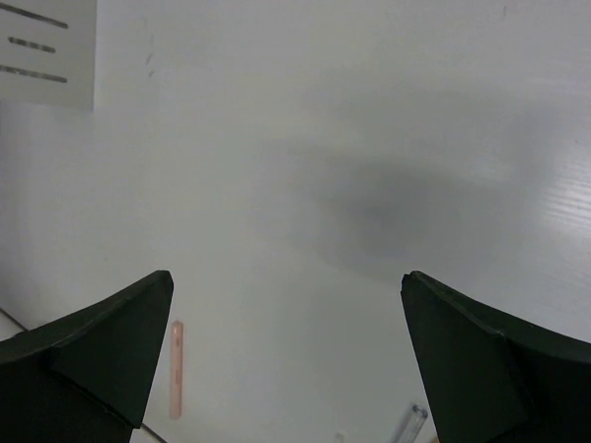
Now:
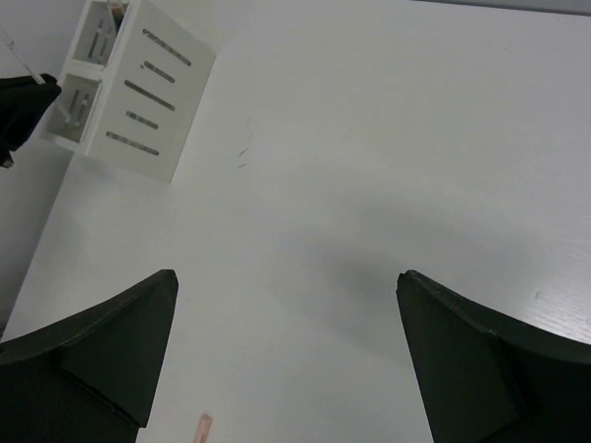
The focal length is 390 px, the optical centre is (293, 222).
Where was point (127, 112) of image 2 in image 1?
[11, 39]
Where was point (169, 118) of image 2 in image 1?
[65, 38]
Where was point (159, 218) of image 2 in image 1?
[92, 149]
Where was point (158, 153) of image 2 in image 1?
[66, 80]
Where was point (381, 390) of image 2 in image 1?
[316, 265]
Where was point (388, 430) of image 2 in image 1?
[328, 300]
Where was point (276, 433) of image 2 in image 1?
[237, 324]
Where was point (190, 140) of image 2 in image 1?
[99, 59]
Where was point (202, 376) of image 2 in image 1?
hidden
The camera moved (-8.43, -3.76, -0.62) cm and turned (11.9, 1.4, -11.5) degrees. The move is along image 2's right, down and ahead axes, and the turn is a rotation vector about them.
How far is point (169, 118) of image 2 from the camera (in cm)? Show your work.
In image 1: (65, 38)
Lens distortion: small
Corrected for the turn = (65, 38) rotated by (-11.9, -1.4, 11.5) degrees = (102, 89)
Parallax in x = 102 − 169 = -67 px
Pixels from centre = 102 − 293 = -191 px
Depth = (focal length × move right − pixels from centre × move ahead) ÷ parallax = (390 × (-8.43) − (-191) × (-0.62)) ÷ (-67) = (-3287.7 − 118.42) ÷ (-67) = -3406.12 ÷ (-67) = 50.8 cm
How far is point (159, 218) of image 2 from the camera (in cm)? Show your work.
In image 1: (92, 149)
Lens distortion: small
Corrected for the turn = (92, 149) rotated by (-11.9, -1.4, 11.5) degrees = (96, 191)
Parallax in x = 96 − 159 = -63 px
Pixels from centre = 96 − 293 = -197 px
Depth = (focal length × move right − pixels from centre × move ahead) ÷ parallax = (390 × (-8.43) − (-197) × (-0.62)) ÷ (-63) = (-3287.7 − 122.14) ÷ (-63) = -3409.84 ÷ (-63) = 54.1 cm
